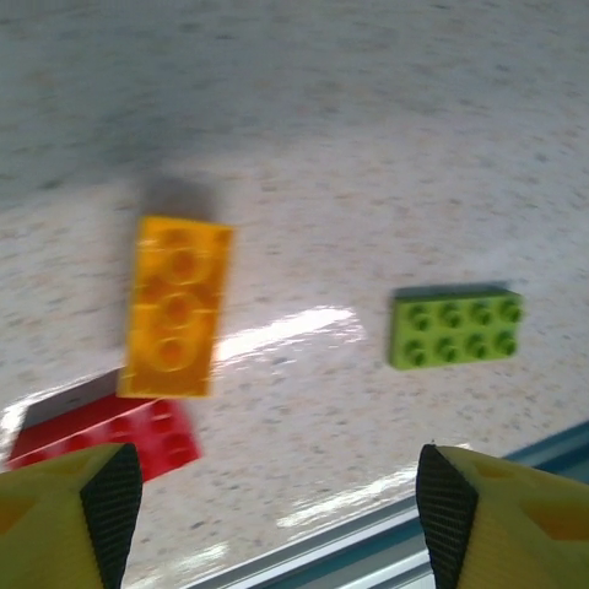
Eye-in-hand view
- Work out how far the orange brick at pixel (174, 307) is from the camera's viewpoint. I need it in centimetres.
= 16.4
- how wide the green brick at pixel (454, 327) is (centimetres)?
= 3.1
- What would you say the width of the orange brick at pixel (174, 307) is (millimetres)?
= 31
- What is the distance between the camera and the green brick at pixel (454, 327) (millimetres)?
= 209
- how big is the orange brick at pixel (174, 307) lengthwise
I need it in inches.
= 2.5
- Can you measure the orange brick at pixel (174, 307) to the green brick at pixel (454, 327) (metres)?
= 0.123
